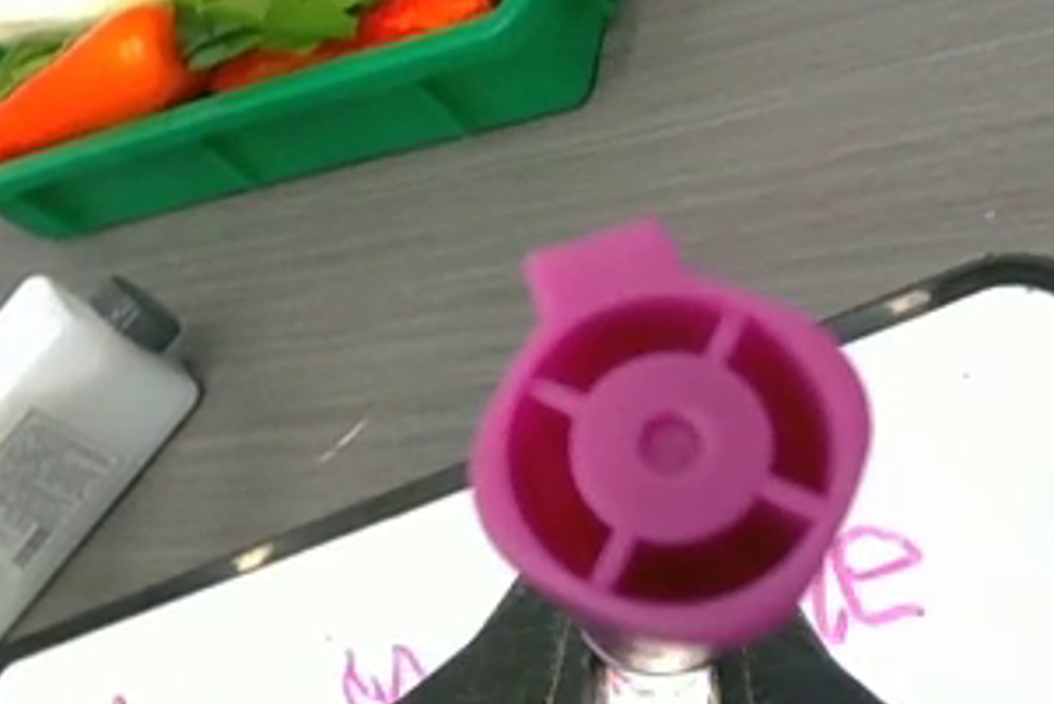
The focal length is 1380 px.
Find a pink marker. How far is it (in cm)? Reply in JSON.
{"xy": [667, 457], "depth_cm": 5.8}
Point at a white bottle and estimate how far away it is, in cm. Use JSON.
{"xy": [68, 390], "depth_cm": 53.3}
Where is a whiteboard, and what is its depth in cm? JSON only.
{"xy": [1017, 583], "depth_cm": 23.9}
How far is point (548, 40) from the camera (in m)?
0.504
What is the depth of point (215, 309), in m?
0.598
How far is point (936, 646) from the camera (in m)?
0.246
